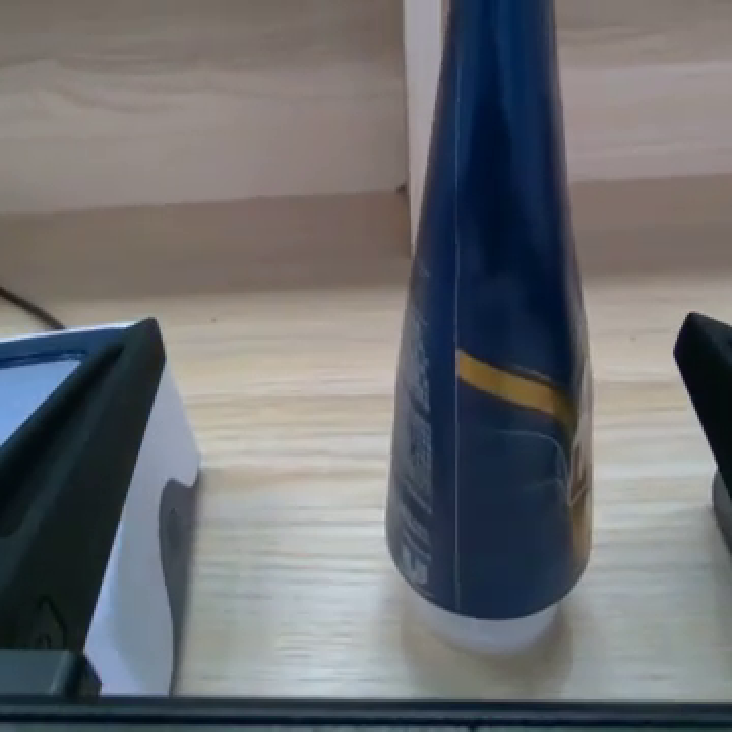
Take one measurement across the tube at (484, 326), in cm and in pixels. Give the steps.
Physical size ≈ 3.4 cm
Edges: (403, 326), (586, 326)
Size in the image = 586 - 403 = 183 px
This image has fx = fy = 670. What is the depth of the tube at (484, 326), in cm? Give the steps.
Depth = focal length * physical size / size in the image = 670 * 3.4 / 183 = 12.4 cm
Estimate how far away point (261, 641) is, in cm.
20.3
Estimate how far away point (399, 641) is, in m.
0.199
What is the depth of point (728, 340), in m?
0.109
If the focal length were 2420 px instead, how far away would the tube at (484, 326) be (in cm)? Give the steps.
Depth = focal length * physical size / size in the image = 2420 * 3.4 / 183 = 45.0 cm
